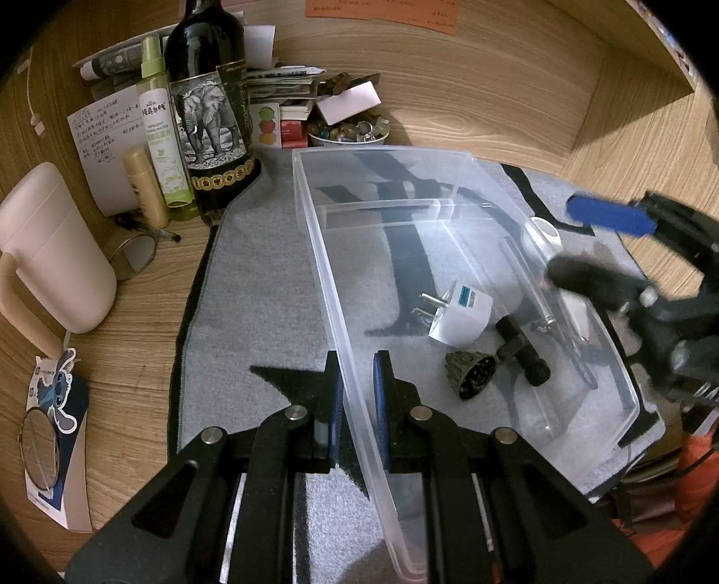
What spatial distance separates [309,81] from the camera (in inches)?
8.57

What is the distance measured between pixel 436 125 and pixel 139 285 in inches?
17.99

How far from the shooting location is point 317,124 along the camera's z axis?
0.958 ft

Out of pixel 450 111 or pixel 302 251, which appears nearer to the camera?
pixel 302 251

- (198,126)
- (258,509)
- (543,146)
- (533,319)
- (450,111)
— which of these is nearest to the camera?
(258,509)

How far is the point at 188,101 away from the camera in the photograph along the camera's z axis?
145mm

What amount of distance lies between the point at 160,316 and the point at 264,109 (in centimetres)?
22.9

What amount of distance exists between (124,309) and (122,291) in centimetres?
2.4

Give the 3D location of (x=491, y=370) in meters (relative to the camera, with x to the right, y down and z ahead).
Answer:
(0.085, 0.051, 0.158)

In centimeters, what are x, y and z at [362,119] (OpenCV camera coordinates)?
(0.4, -22.1, 30.8)

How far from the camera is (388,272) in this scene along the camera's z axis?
22.3 cm

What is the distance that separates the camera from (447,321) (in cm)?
16.7

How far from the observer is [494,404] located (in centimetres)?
16.3

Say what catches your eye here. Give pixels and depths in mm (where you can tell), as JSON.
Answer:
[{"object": "beige mug", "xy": [50, 252]}, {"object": "wine bottle", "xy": [207, 108], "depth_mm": 156}, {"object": "dark ridged cap", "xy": [470, 380], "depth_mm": 156}, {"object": "white plug adapter", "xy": [461, 319], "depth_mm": 162}, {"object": "spray bottle", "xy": [160, 130], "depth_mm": 177}, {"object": "clear plastic bin", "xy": [315, 234]}]

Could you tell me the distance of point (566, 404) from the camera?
0.161 metres

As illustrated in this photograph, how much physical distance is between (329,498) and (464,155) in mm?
284

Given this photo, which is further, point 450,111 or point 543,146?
point 543,146

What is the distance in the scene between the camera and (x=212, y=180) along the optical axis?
208 millimetres
